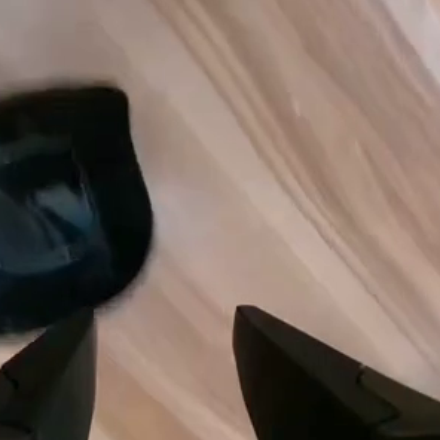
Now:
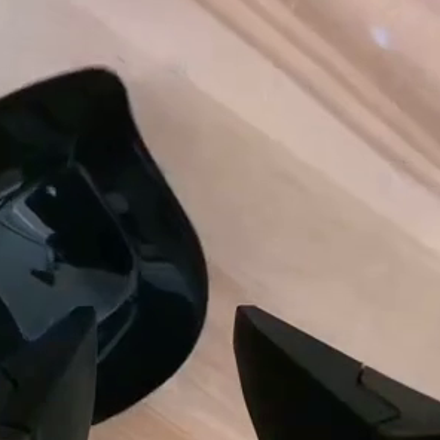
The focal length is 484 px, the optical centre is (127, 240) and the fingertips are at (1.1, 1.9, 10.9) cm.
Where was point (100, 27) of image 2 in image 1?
[113, 48]
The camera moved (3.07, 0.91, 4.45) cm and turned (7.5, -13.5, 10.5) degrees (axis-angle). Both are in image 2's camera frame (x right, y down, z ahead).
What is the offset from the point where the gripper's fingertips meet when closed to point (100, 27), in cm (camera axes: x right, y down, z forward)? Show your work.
Same point in image 1: (113, 48)
Lens distortion: small
Corrected for the turn = (113, 48) rotated by (-7.5, 13.5, -10.5) degrees = (198, 111)
Parallax in x = 198 − 100 = 98 px
Pixels from centre = 198 − 127 = 71 px
Depth = (focal length × move right − pixels from centre × move ahead) / parallax = (484 × 3.07 − 71 × 4.45) / 98 = (1485.88 − 315.95) / 98 = 1169.93 / 98 = 11.9 cm
Right of the camera = (x − centre x) × depth / focal length = (100 − 127) × 11.9 / 484 = -0.7 cm
Down from the camera = (y − centre y) × depth / focal length = (27 − 240) × 11.9 / 484 = -5.2 cm
From the fingertips = (right, down, depth) − fingertips = (-0.7, -5.2, 11.9) − (1.1, 1.9, 10.9) = (-1.8, -7.1, 1.0) cm
Between the fingers? no
